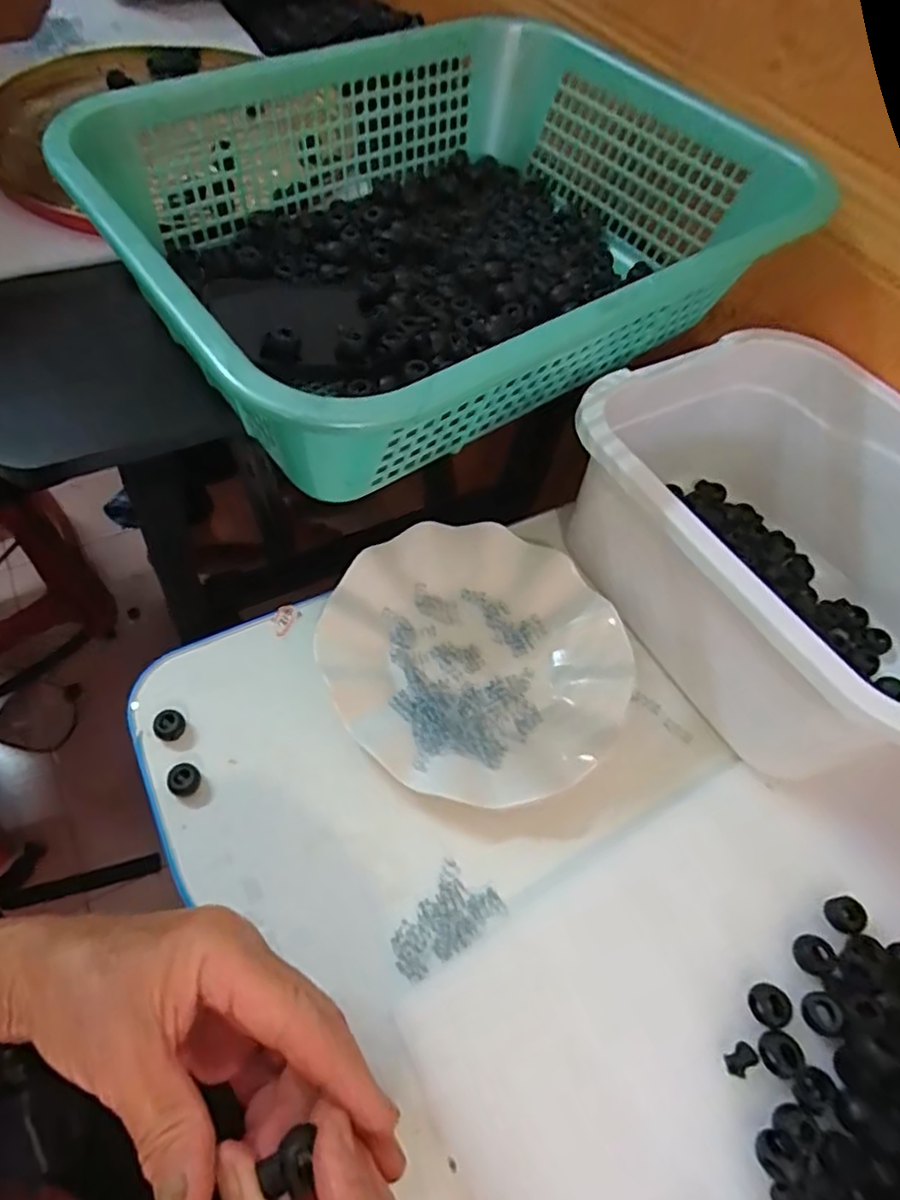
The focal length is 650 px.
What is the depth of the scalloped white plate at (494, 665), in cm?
40.7
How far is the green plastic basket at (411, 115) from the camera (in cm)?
40.2
